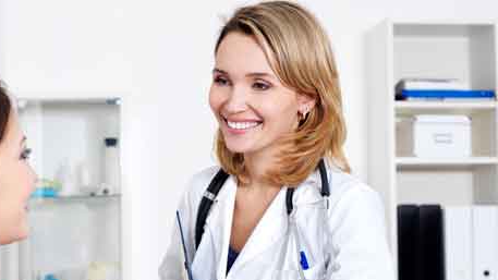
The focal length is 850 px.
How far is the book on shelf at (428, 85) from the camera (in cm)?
353.5
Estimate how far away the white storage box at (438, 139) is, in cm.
353.5
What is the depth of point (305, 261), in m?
1.604
